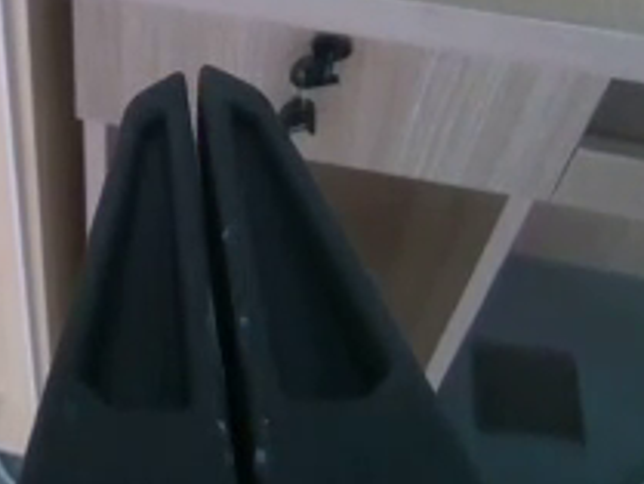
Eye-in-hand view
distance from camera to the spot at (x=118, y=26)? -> Looks like 22.2 in.
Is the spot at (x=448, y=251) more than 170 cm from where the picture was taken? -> Nope
